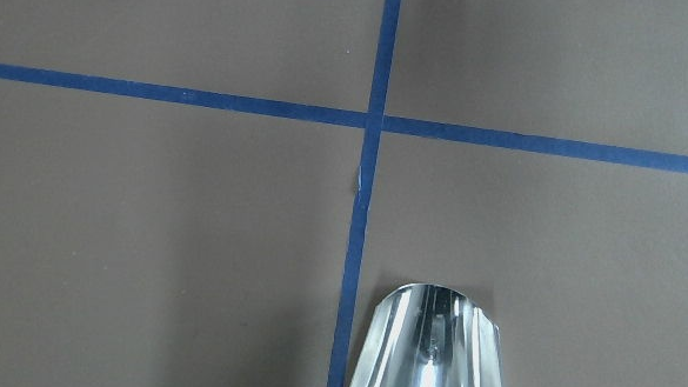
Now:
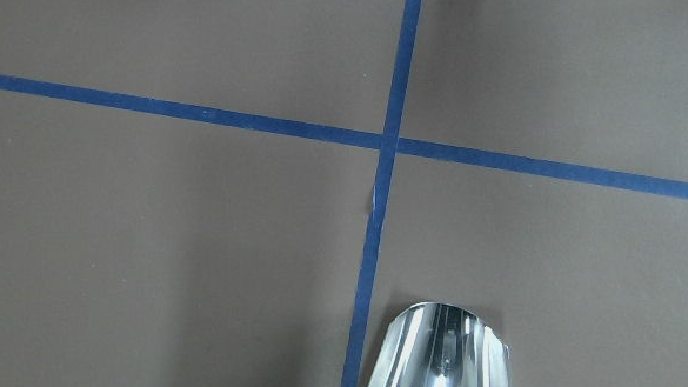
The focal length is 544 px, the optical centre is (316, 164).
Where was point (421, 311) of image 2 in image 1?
[409, 292]
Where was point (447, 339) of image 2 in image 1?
[436, 322]
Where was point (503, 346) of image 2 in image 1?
[494, 326]
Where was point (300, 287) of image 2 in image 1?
[286, 271]
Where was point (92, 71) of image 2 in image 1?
[67, 53]
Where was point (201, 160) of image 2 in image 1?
[182, 143]
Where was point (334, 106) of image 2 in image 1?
[317, 84]
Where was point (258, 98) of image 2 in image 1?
[238, 78]
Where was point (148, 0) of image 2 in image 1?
out of view
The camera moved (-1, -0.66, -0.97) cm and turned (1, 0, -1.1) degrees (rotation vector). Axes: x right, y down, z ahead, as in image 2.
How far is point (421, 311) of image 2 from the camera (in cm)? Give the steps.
In image 1: (409, 292)
Lens distortion: small
Without the rotation = (409, 292) rotated by (-1, 0, 1.1) degrees = (407, 304)
Parallax in x = 407 - 421 = -14 px
Pixels from centre = 407 - 316 = 91 px
Depth = (focal length × move right - pixels from centre × move ahead) / parallax = (544 × (-1) - 91 × (-0.97)) / (-14) = (-544 - (-88.27)) / (-14) = -455.73 / (-14) = 32.6 cm
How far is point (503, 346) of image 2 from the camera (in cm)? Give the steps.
In image 1: (494, 326)
Lens distortion: small
Without the rotation = (494, 326) rotated by (-1, 0, 1.1) degrees = (492, 340)
Parallax in x = 492 - 503 = -11 px
Pixels from centre = 492 - 316 = 176 px
Depth = (focal length × move right - pixels from centre × move ahead) / parallax = (544 × (-1) - 176 × (-0.97)) / (-11) = (-544 - (-170.72)) / (-11) = -373.28 / (-11) = 33.9 cm
